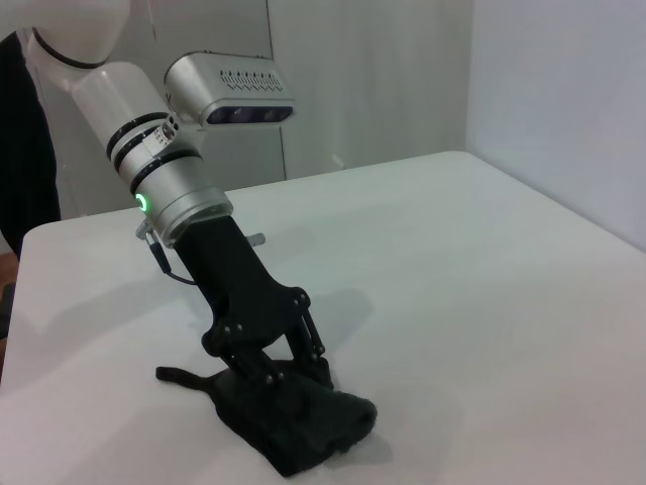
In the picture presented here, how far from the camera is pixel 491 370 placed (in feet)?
1.532

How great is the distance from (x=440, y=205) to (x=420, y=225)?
5.8cm

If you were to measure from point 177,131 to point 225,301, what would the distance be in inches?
4.51

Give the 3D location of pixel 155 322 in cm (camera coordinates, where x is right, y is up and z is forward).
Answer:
(-15.2, -6.9, 53.6)

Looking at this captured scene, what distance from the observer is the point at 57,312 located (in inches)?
21.84

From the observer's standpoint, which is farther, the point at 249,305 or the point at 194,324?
the point at 194,324

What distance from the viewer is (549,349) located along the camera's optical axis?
486 mm

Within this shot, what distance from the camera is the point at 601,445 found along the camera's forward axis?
401 mm

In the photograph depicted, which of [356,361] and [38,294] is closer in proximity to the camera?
[356,361]

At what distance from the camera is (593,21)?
24.20 inches

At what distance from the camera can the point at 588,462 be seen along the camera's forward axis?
389 millimetres

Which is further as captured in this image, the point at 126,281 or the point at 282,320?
the point at 126,281

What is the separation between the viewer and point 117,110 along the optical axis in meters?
0.410

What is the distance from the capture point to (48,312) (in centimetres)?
55.5

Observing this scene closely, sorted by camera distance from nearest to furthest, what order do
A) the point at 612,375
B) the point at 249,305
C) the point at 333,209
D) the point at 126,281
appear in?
1. the point at 249,305
2. the point at 612,375
3. the point at 126,281
4. the point at 333,209

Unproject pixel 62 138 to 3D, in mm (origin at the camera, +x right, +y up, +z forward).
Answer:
(-788, 310, 1817)

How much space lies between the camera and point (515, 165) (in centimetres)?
77.6

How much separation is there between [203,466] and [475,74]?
630mm

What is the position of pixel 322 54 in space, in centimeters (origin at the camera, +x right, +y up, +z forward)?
(-1.9, 51.7, 166.7)

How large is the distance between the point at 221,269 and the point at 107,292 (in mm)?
231

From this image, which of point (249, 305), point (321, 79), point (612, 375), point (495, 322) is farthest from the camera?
point (321, 79)

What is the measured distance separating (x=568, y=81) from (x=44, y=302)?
22.63 inches

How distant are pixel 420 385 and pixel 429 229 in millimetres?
247
